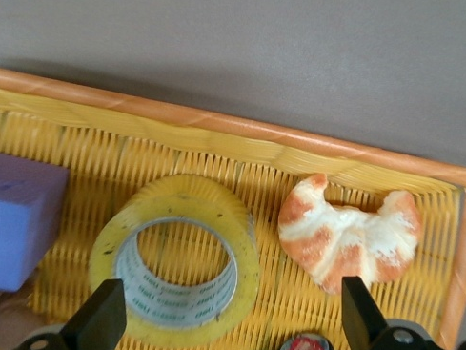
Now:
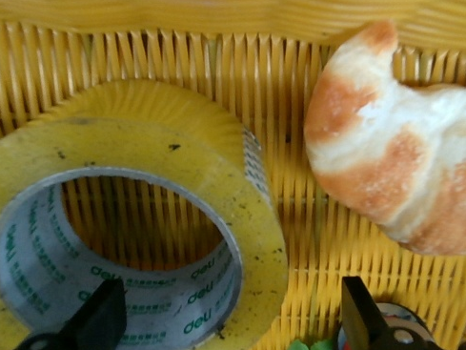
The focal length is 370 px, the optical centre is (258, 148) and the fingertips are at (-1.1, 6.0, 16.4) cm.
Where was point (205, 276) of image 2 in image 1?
[209, 291]
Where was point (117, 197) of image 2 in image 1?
[167, 237]
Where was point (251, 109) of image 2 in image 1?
[252, 200]
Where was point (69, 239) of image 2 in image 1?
[136, 256]
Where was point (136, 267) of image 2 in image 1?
[167, 281]
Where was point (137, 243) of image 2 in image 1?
[170, 266]
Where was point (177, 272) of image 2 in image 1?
[191, 288]
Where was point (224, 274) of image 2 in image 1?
[222, 289]
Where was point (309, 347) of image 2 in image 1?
out of view
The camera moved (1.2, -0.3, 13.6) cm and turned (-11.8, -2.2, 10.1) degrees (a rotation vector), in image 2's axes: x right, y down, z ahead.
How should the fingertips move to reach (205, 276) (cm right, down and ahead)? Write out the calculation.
Same point in image 1: (209, 291)
Lens distortion: small
Corrected for the turn = (209, 291) rotated by (11.8, 2.2, -10.1) degrees = (244, 213)
Disparity in y = 213 - 276 = -63 px
Pixels from centre = 213 - 148 = 65 px
Depth = (focal length * move down - pixels from centre * move ahead) / disparity = (370 * (-0.3) - 65 * 13.6) / (-63) = (-111 - 884) / (-63) = -995 / (-63) = 15.8 cm
Right of the camera = (x - centre x) * depth / focal length = (205 - 258) * 15.8 / 370 = -2.3 cm
Down from the camera = (y - centre y) * depth / focal length = (276 - 148) * 15.8 / 370 = 5.5 cm
From the fingertips = (right, down, depth) - fingertips = (-2.3, 5.5, 15.8) - (-1.1, 6.0, 16.4) = (-1.2, -0.5, -0.6) cm
Between the fingers? yes
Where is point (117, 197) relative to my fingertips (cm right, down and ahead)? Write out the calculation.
Same point in image 1: (167, 237)
Lens distortion: small
Corrected for the turn = (167, 237) rotated by (11.8, 2.2, -10.1) degrees = (194, 172)
Disparity in x = 194 - 117 = 77 px
Pixels from centre = 194 - 258 = -64 px
Depth = (focal length * move right - pixels from centre * move ahead) / disparity = (370 * 1.2 - (-64) * 13.6) / 77 = (444 - (-870.4)) / 77 = 1314.4 / 77 = 17.1 cm
Right of the camera = (x - centre x) * depth / focal length = (117 - 258) * 17.1 / 370 = -6.5 cm
Down from the camera = (y - centre y) * depth / focal length = (197 - 148) * 17.1 / 370 = 2.3 cm
From the fingertips = (right, down, depth) - fingertips = (-6.5, 2.3, 17.1) - (-1.1, 6.0, 16.4) = (-5.4, -3.7, 0.7) cm
Between the fingers? no
